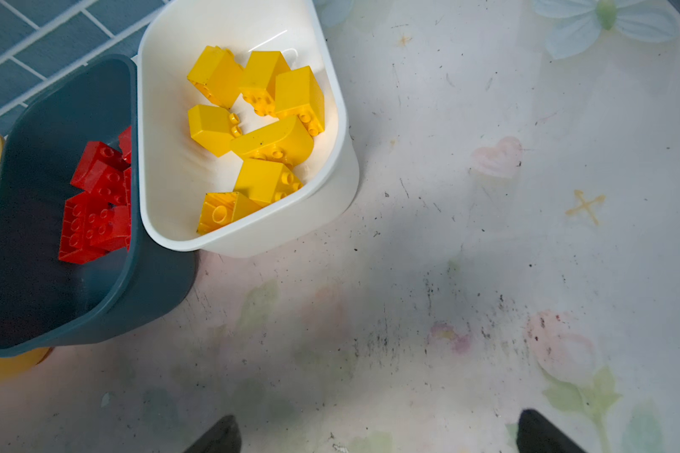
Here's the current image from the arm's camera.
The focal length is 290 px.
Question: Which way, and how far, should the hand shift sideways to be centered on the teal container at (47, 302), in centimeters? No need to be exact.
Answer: left by 30 cm

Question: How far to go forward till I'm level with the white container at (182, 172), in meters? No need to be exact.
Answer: 0.20 m

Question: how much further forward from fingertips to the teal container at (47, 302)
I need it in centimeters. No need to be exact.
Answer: 16 cm

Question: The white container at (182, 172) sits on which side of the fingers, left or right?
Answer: left

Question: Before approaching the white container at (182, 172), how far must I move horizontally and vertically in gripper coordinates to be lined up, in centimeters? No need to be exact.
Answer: left by 17 cm and up by 4 cm

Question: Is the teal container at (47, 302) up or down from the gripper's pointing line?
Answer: down

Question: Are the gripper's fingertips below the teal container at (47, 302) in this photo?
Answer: yes

